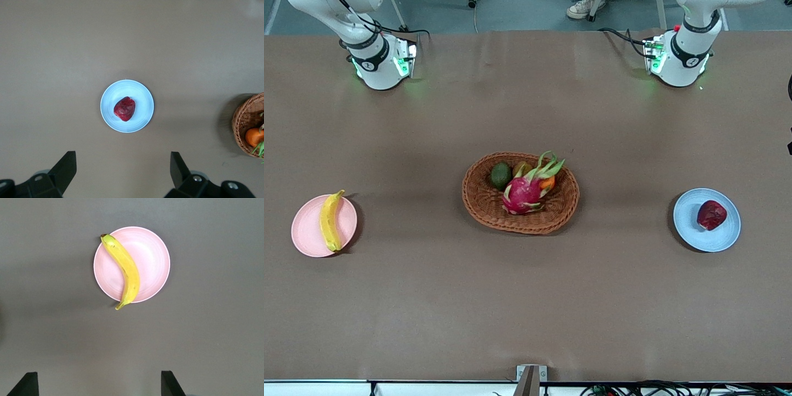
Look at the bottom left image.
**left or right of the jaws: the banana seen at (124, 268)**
right

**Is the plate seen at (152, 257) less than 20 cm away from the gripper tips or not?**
No

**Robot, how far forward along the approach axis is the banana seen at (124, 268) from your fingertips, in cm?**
37.0

